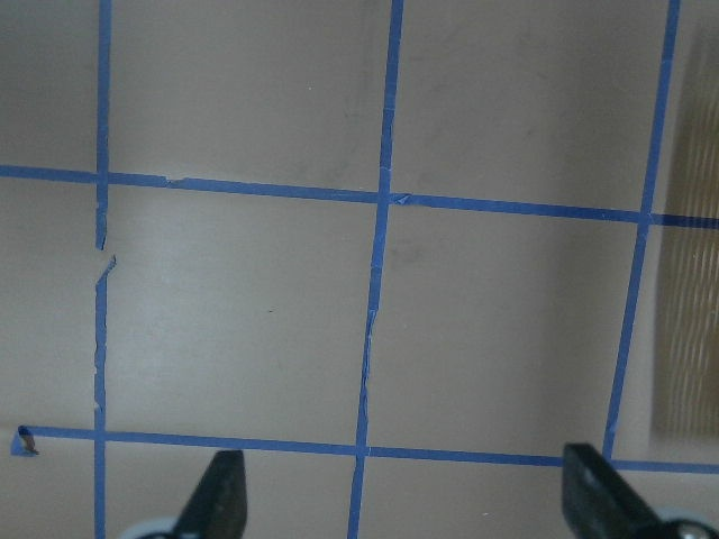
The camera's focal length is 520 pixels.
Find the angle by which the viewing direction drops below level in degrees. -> approximately 81°
